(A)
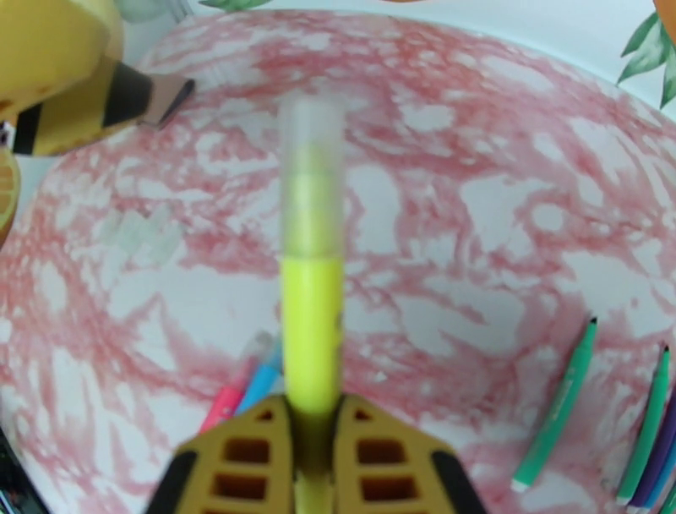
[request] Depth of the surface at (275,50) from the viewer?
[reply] 381 mm.
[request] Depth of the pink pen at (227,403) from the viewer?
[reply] 204 mm.
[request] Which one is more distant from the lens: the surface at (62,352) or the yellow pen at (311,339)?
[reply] The surface at (62,352).
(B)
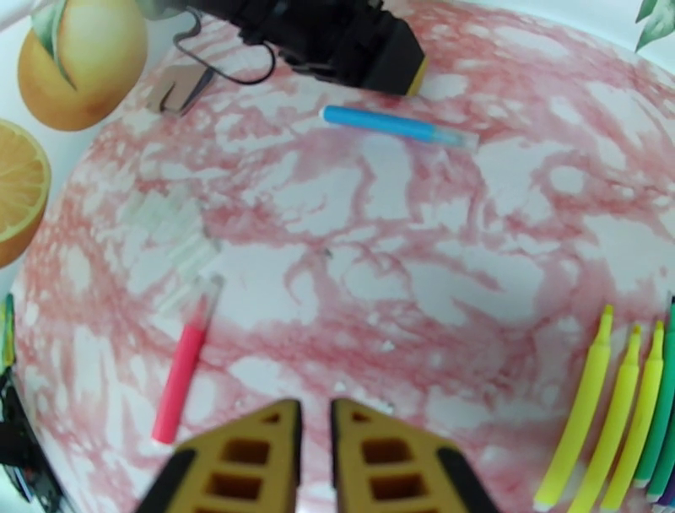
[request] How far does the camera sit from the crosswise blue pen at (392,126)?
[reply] 251 mm.
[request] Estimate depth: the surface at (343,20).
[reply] 189 mm.
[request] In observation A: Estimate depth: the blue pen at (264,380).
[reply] 208 mm.
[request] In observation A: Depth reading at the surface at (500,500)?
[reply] 149 mm.
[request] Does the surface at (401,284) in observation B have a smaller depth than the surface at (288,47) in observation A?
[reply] Yes.
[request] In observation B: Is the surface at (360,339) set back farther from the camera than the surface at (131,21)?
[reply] No.
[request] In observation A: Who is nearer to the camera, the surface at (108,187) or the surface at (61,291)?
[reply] The surface at (61,291).
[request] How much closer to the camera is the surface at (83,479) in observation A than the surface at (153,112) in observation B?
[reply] 211 mm.
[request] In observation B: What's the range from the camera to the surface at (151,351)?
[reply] 250 mm.
